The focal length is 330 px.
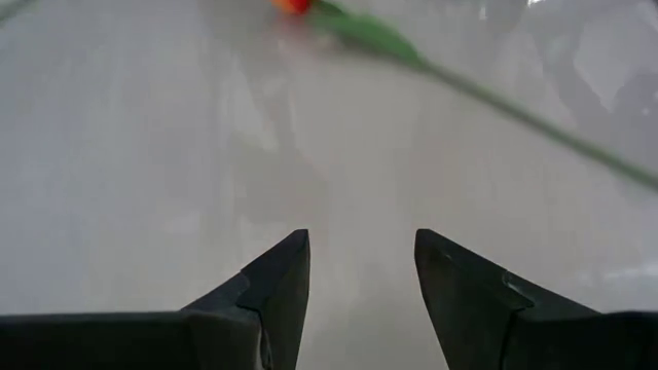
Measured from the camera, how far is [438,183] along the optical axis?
20.4 centimetres

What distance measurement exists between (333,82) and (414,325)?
0.550 feet

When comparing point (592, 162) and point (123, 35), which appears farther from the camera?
point (123, 35)

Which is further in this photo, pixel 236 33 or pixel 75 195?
pixel 236 33

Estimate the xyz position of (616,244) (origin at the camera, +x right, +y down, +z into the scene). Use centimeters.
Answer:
(15.8, 3.1, 18.3)

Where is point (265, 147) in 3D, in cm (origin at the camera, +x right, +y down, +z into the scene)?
(-4.4, -2.7, 22.2)

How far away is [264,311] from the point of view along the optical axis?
0.060 metres

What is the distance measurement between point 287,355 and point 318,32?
24.4 centimetres

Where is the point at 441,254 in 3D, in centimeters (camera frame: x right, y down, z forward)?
(2.8, 1.7, 8.6)

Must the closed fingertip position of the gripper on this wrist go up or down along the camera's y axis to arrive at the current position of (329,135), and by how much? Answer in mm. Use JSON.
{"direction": "up", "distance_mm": 54}

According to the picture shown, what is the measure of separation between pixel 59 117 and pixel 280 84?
0.545 ft

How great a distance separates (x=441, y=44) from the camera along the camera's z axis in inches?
9.76

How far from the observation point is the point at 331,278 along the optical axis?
0.610 feet

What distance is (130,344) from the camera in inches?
1.41

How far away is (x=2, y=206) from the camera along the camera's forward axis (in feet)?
0.713

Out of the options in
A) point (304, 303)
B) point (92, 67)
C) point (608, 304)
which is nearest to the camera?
point (304, 303)

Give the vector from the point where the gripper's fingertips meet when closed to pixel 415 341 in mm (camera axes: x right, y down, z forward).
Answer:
(33, 60, 61)

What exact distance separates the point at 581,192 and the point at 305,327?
0.179 metres

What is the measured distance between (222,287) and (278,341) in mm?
16

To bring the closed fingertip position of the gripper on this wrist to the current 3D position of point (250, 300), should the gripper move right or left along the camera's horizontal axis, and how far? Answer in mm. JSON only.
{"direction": "left", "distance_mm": 25}

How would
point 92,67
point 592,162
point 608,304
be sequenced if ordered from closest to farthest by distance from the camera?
point 608,304, point 592,162, point 92,67

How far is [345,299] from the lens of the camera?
7.13 inches

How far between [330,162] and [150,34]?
0.637 feet

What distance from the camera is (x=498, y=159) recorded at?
0.683 feet

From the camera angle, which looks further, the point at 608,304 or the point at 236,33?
the point at 236,33

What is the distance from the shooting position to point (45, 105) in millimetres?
249

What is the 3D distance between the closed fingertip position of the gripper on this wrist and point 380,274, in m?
0.083
